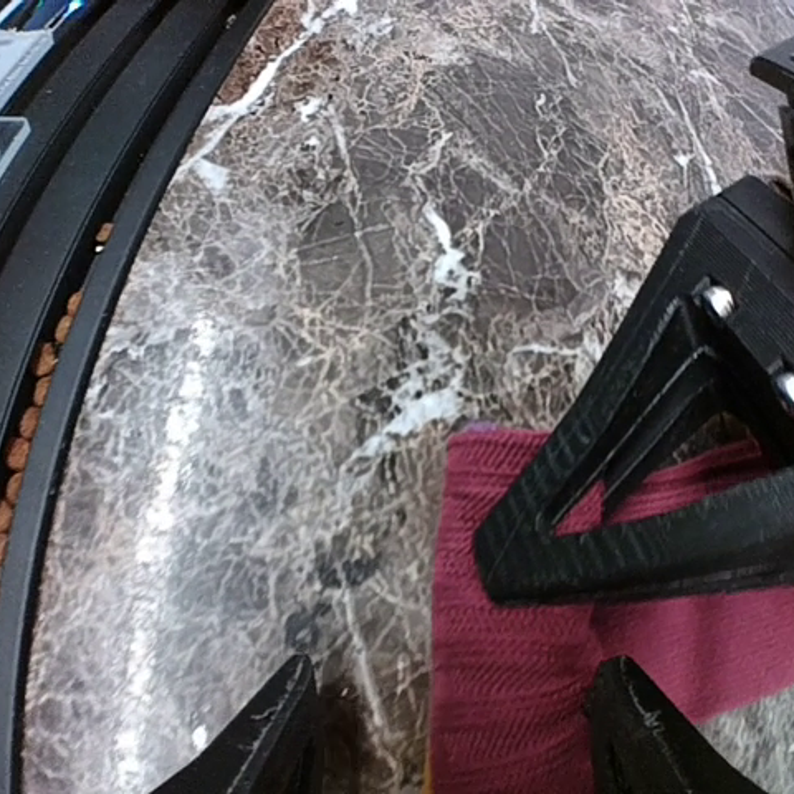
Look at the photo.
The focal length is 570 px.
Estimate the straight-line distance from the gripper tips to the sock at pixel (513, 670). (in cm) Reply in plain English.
From the end effector fingertips to the sock at pixel (513, 670) it is 1.1 cm.

